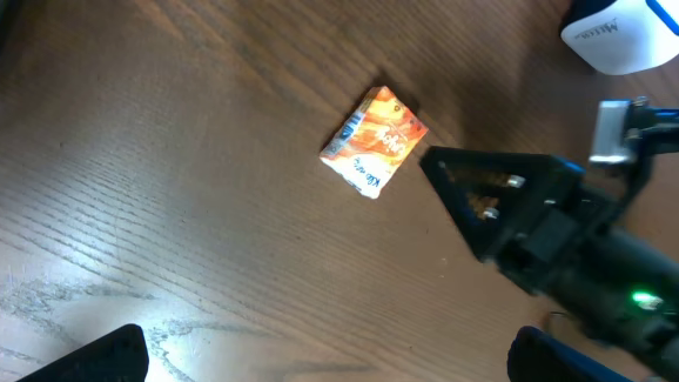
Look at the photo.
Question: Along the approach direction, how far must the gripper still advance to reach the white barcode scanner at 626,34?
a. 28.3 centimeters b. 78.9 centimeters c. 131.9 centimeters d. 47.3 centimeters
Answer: a. 28.3 centimeters

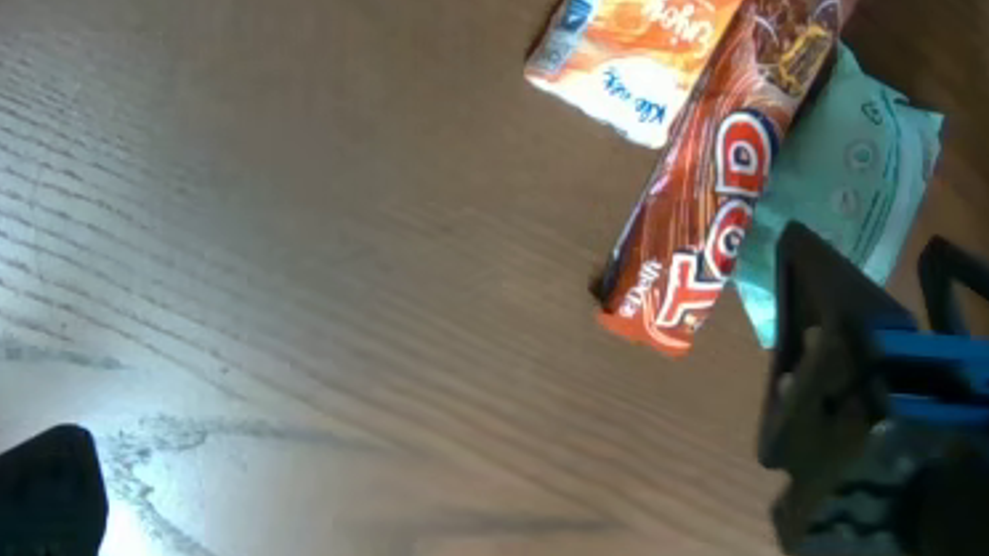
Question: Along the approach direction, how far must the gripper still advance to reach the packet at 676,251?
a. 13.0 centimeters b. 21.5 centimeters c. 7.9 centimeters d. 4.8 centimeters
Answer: b. 21.5 centimeters

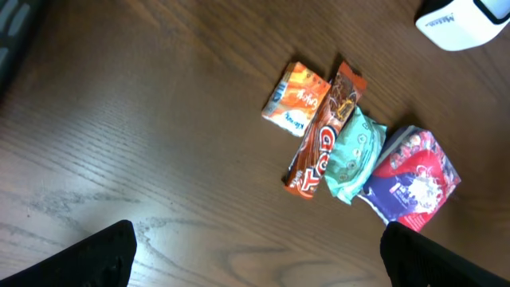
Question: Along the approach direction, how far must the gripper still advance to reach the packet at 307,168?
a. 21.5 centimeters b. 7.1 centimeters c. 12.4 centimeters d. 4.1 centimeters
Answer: a. 21.5 centimeters

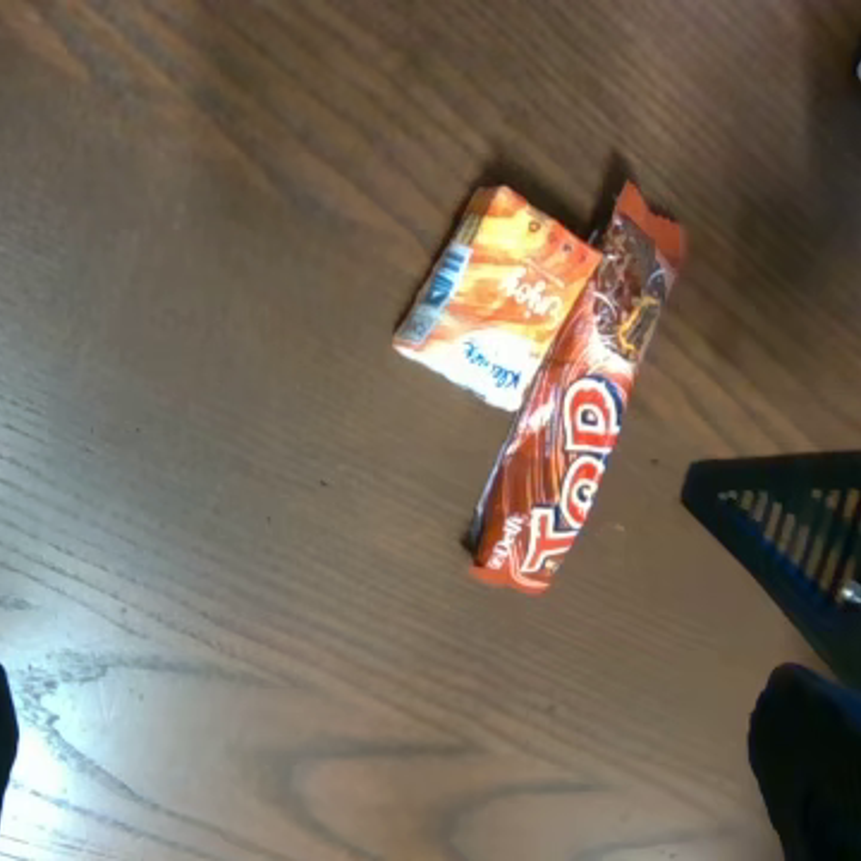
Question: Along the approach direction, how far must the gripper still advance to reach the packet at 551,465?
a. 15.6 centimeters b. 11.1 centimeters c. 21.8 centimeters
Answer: c. 21.8 centimeters

